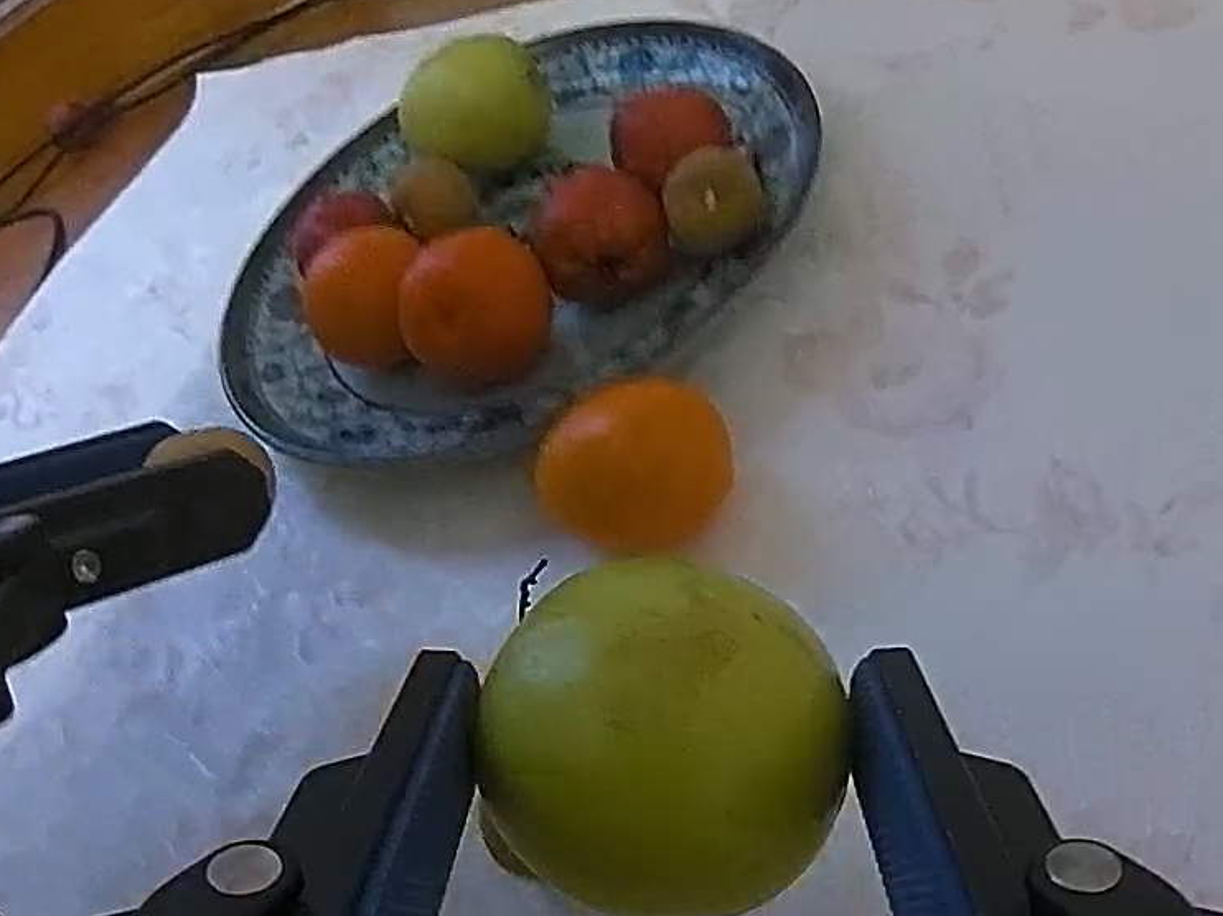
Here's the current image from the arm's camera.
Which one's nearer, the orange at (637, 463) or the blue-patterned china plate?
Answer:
The orange
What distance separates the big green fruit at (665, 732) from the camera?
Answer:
10 cm
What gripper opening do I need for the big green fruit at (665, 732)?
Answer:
4 cm
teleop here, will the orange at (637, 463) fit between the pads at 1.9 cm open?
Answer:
Nope
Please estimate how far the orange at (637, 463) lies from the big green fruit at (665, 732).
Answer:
9 cm
